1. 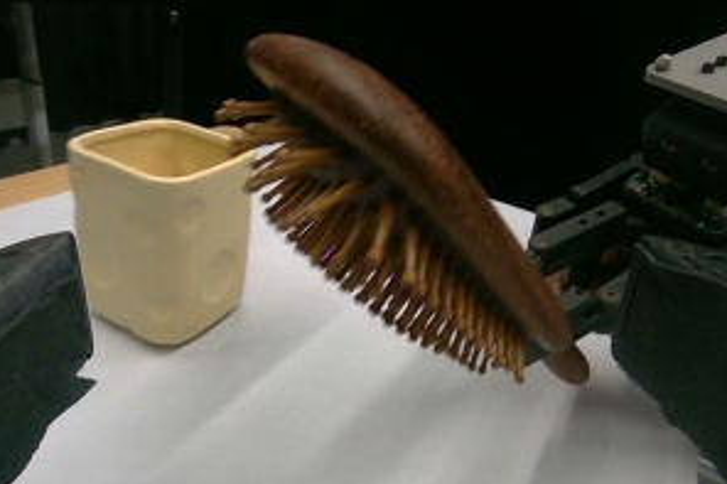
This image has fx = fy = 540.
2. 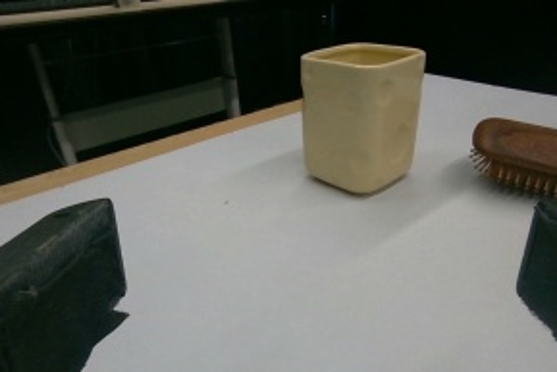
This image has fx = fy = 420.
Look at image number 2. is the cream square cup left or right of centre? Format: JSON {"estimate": "right"}
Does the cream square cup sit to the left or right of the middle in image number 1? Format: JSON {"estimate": "left"}
